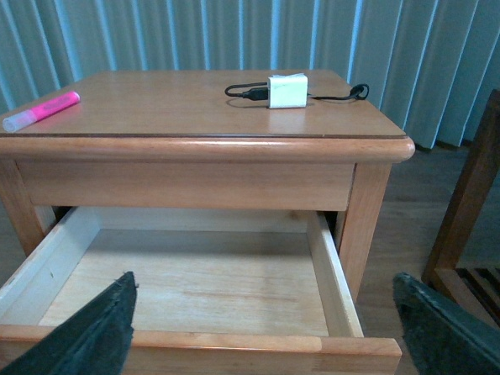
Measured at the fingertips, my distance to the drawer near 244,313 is 31.0 centimeters.
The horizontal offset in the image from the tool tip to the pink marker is 23.9 centimeters left.
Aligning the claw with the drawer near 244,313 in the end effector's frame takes 0.7 centimeters right and 23.6 centimeters down.
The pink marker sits 38.8 centimeters from the camera.
